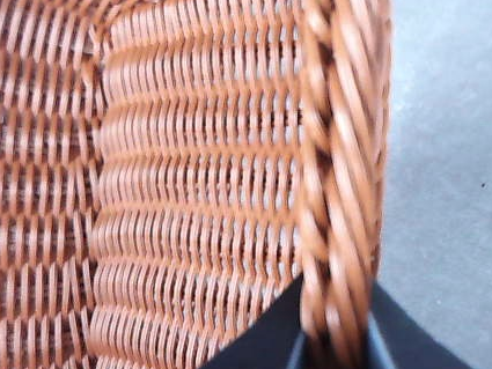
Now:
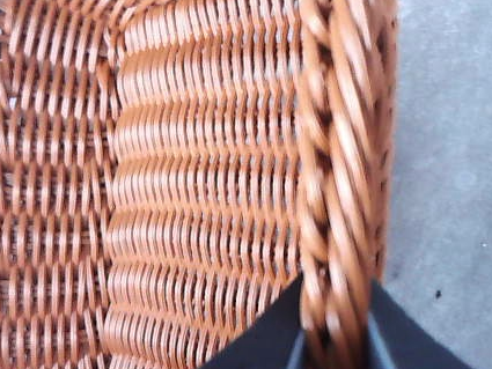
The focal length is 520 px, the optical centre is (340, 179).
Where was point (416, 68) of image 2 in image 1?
hidden
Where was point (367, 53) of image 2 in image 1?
moved
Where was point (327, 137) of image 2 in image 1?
moved
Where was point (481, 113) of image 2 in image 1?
hidden
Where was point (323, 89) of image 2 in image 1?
moved
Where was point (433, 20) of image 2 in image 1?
hidden
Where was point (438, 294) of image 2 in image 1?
out of view
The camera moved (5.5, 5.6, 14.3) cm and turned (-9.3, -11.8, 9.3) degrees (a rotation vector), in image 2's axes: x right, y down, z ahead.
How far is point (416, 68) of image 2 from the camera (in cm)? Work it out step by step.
Match in image 1: hidden, so can't triangulate
Depth by eye ~ 30.2 cm
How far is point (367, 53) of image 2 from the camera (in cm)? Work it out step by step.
Match in image 1: it moved, so can't triangulate
Depth by eye ~ 9.9 cm
